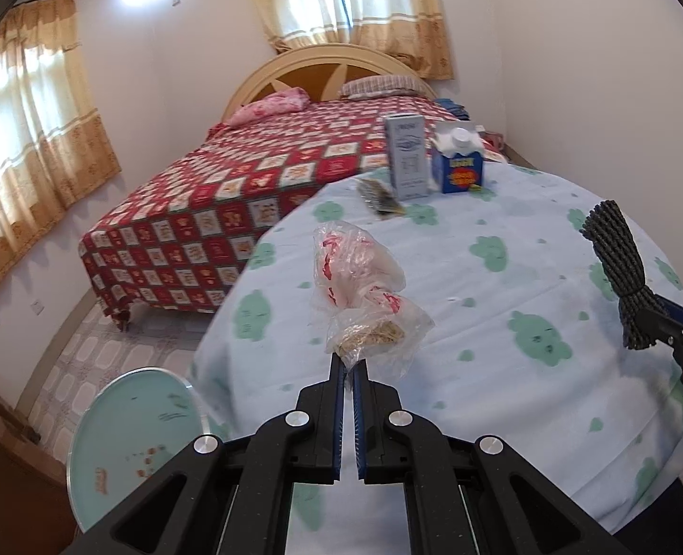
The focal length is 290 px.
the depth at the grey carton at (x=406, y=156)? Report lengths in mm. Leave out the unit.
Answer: 400
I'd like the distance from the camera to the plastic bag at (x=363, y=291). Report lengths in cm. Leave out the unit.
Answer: 15.1
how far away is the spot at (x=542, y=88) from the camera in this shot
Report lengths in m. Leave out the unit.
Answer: 1.289
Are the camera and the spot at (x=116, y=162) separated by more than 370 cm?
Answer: nope
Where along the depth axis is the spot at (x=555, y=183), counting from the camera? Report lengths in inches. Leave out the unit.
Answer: 15.9
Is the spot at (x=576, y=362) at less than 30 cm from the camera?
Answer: yep
